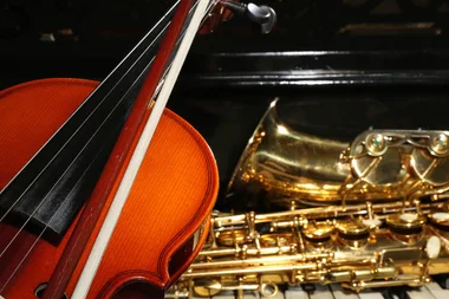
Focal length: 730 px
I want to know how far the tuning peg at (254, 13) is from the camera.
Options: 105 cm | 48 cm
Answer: 48 cm
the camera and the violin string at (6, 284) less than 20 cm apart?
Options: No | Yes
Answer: No
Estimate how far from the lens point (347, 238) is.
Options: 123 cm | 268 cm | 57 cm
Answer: 57 cm
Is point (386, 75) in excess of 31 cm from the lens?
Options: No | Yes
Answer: Yes
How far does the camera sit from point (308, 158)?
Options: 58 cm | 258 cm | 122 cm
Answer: 58 cm
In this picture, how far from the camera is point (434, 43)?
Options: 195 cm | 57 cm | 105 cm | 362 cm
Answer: 57 cm
